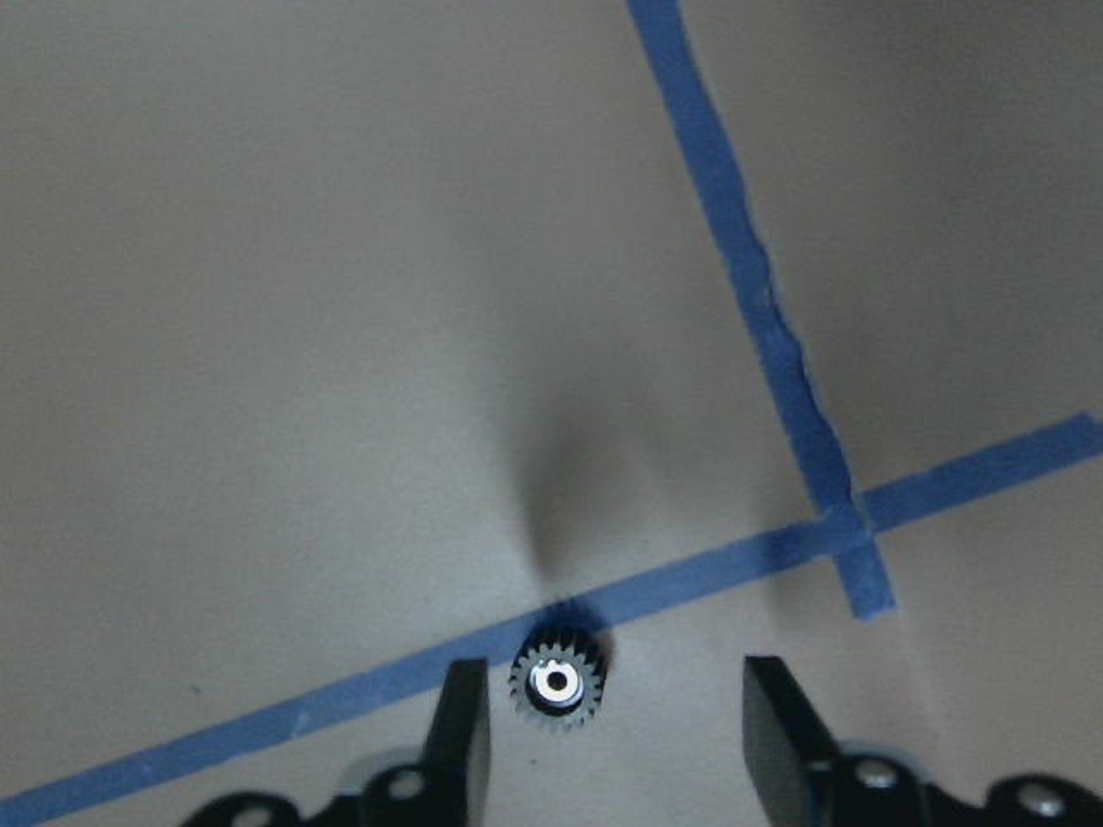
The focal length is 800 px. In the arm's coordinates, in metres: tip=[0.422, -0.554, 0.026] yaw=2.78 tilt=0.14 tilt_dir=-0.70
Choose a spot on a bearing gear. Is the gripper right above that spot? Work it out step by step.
Bearing gear: at (557, 676)
Where the gripper would land: (621, 651)
Gap right in the picture ~ -0.014 m
Gap up in the picture ~ -0.004 m
Picture right, in the arm's axes = (cos(yaw), sin(yaw)) = (cos(2.78), sin(2.78)) = (-0.935, 0.354)
Picture up, in the arm's axes = (-sin(yaw), cos(yaw)) = (-0.354, -0.935)
Move = gap right * picture right + gap up * picture up = -0.014 * (-0.935, 0.354) + (-0.004) * (-0.354, -0.935) = (0.015, -0.001) m
New position = tip + move = (0.422, -0.554) + (0.015, -0.001) = (0.437, -0.555) m
Distance to move = sqrt(0.015**2 + (-0.001)**2) = 0.015 m
Lined up (within 0.02 m)? 0.015 < 0.02, so yes
